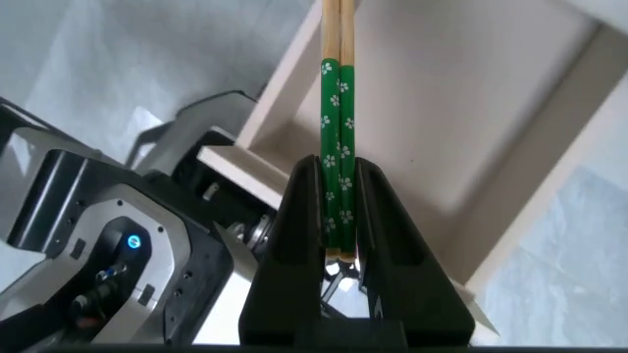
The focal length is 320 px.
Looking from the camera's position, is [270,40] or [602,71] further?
[270,40]

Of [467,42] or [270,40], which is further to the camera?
[270,40]

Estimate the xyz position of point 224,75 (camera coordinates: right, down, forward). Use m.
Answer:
(-0.247, -0.281, 0.907)

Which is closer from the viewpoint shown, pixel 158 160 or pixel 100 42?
pixel 158 160

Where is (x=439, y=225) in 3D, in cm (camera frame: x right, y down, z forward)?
(20.7, 8.1, 51.9)

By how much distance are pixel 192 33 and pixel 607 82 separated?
92.6 cm

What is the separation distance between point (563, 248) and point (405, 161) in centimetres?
60.2

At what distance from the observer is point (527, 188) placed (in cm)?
38.0

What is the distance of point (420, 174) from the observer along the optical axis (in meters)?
0.515

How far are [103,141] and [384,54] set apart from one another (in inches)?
36.62

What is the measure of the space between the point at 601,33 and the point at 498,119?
159mm

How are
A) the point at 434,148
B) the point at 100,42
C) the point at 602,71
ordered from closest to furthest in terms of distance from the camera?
1. the point at 602,71
2. the point at 434,148
3. the point at 100,42

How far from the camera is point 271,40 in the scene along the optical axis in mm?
874

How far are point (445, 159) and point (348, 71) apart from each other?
0.409 meters

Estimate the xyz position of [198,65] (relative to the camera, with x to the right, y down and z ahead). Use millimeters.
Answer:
(-324, -316, 919)

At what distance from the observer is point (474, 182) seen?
49.9 centimetres

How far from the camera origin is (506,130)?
0.480m

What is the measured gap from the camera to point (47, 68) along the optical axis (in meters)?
1.017

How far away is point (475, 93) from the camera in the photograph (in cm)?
48.2

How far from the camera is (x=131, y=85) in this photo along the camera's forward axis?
96.6cm

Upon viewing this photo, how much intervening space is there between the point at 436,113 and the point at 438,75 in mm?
58

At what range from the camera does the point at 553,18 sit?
1.463ft

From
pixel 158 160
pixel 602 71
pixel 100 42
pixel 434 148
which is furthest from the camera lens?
pixel 100 42
